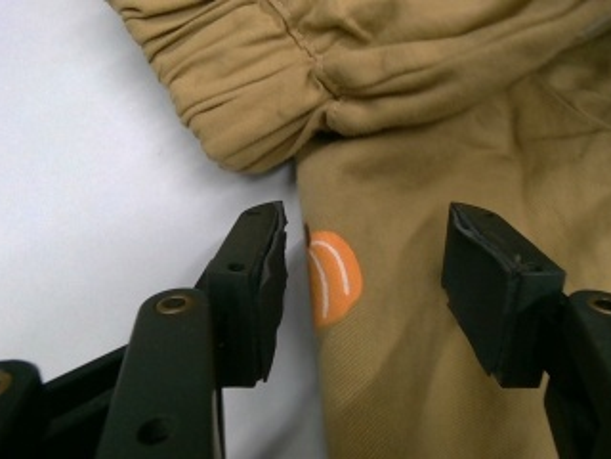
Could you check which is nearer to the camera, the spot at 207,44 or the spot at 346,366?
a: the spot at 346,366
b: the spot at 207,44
a
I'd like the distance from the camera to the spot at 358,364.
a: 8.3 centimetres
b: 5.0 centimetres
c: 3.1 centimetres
a
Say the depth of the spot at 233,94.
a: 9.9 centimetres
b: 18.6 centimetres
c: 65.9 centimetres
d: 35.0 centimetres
a
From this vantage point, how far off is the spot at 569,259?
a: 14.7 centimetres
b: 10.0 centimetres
b
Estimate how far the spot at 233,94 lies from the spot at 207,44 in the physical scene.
1.6 centimetres
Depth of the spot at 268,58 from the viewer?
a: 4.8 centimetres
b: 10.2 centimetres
b
